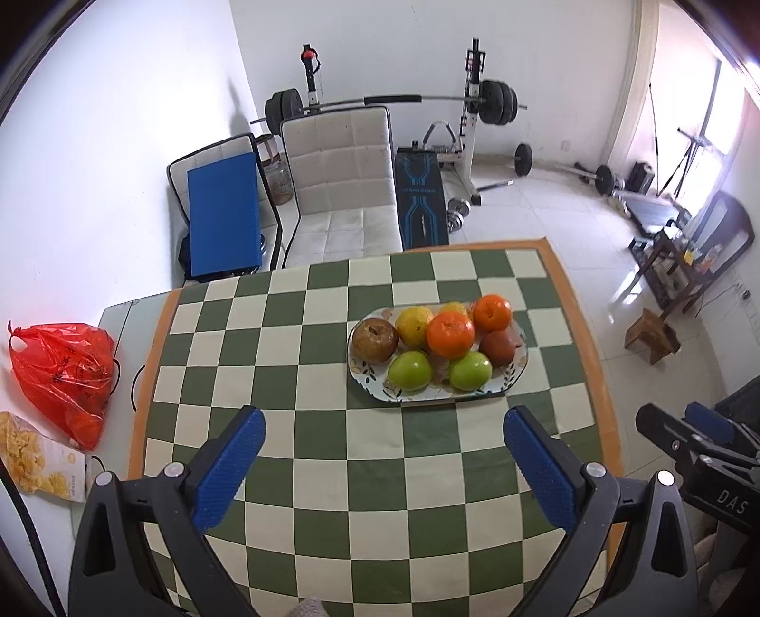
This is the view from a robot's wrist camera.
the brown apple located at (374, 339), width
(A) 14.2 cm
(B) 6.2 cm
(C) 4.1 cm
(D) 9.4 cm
B

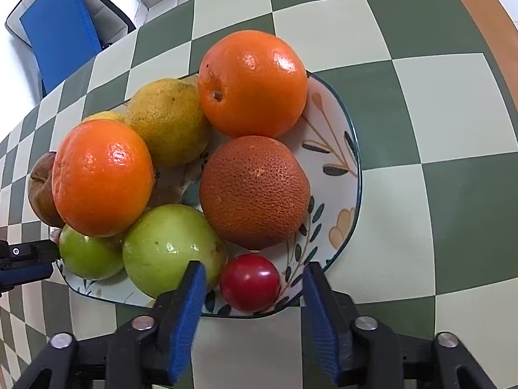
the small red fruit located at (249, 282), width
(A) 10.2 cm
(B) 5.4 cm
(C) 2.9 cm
C

